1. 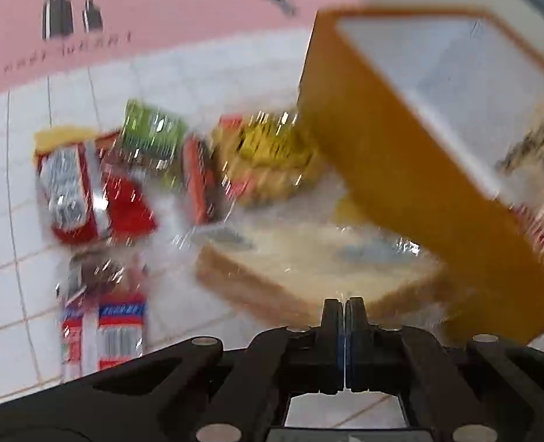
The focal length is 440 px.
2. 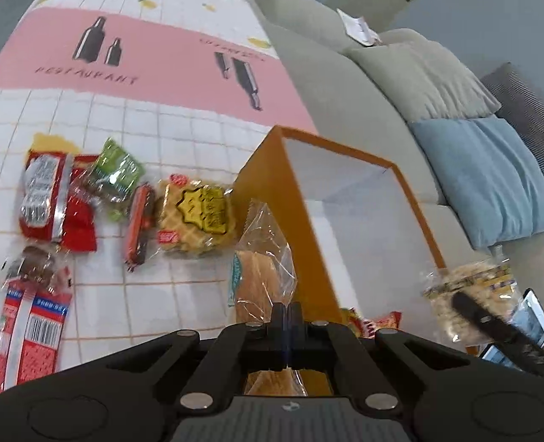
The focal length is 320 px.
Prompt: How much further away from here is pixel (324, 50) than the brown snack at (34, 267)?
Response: About 725 millimeters.

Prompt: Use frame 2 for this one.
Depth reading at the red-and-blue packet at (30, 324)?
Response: About 188 millimeters.

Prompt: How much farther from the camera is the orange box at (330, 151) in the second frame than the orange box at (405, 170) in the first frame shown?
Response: 81 millimeters.

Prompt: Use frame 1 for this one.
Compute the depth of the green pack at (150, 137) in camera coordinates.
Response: About 331 millimeters.

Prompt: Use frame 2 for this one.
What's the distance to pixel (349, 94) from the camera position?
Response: About 782 millimeters.

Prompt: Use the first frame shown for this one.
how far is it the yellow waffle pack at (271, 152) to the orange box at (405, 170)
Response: About 111 millimeters.

